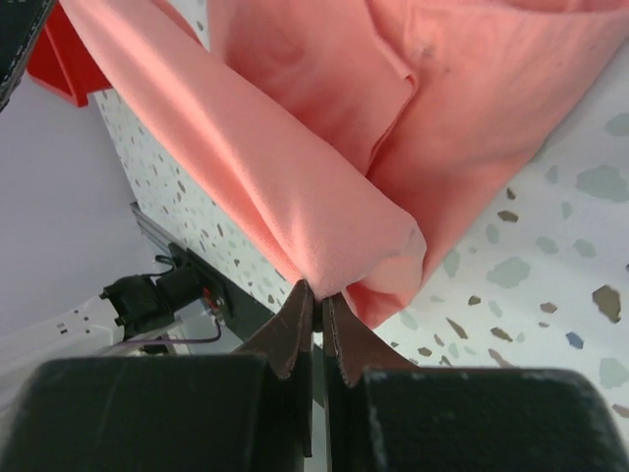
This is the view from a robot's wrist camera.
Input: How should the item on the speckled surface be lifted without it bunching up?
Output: Pinch an edge and lift slowly.
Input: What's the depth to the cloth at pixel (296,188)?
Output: about 14.6 centimeters
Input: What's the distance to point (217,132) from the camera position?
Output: about 15.3 centimeters
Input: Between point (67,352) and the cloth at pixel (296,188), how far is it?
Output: about 50.8 centimeters
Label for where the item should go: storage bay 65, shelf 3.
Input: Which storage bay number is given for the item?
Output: The item should go to storage bay 65.
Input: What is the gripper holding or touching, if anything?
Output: The gripper's tips are at a fold of pink cloth and seem to be pinching it.
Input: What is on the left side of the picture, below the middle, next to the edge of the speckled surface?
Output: It is a black object with thin cables attached to it.
